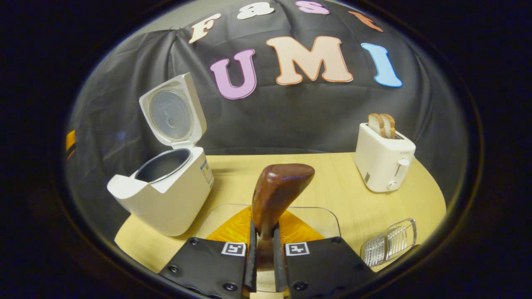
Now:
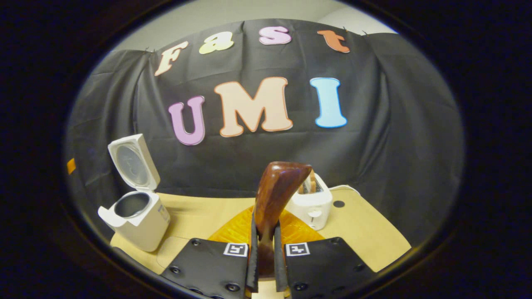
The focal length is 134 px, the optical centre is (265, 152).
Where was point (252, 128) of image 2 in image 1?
[312, 77]
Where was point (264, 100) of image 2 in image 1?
[321, 53]
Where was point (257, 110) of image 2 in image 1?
[316, 61]
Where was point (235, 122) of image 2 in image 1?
[293, 71]
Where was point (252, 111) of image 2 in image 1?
[311, 62]
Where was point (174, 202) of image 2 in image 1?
[218, 163]
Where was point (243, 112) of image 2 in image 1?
[301, 62]
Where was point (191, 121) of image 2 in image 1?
[239, 74]
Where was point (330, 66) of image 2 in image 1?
[375, 35]
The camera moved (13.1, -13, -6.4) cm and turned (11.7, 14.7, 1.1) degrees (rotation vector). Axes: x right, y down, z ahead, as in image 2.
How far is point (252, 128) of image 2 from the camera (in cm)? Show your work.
Match in image 1: (312, 77)
Lens distortion: too large to triangulate
Depth by eye: about 65.0 cm
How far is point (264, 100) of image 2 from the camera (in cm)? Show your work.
Match in image 1: (321, 53)
Lens distortion: too large to triangulate
Depth by eye: about 61.6 cm
